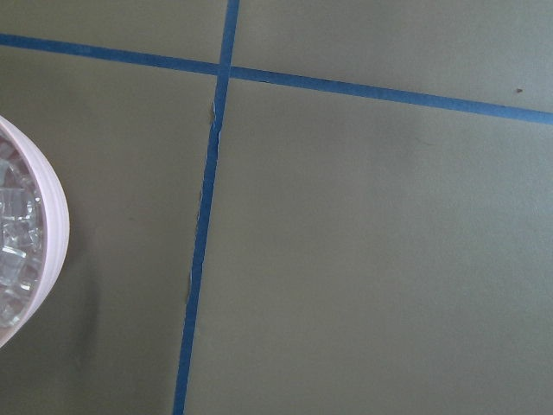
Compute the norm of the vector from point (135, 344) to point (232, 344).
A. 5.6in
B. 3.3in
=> B. 3.3in
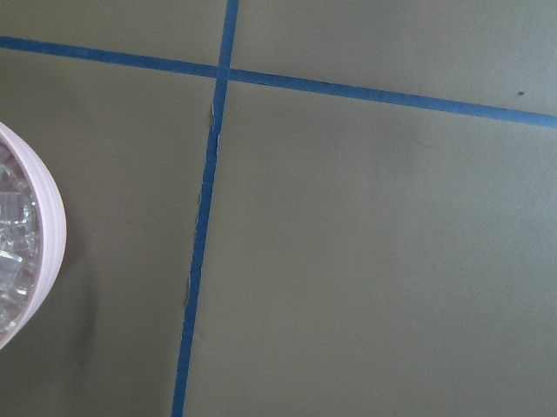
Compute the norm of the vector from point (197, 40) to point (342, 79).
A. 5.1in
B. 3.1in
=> A. 5.1in
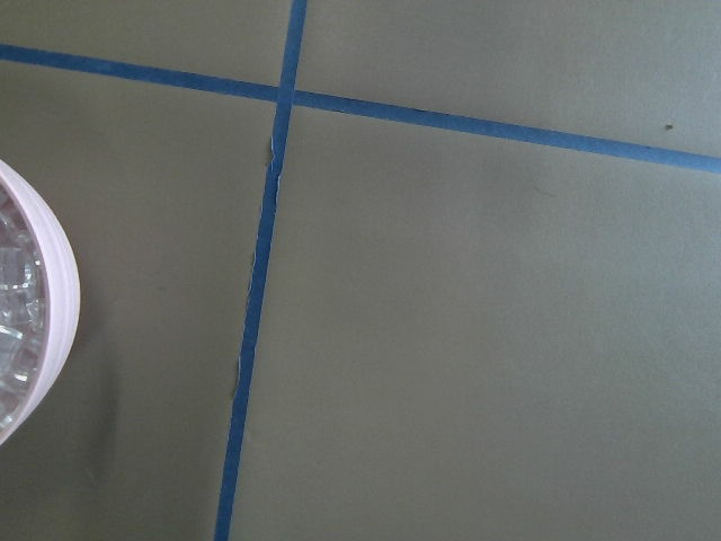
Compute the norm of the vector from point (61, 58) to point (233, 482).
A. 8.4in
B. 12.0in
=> B. 12.0in
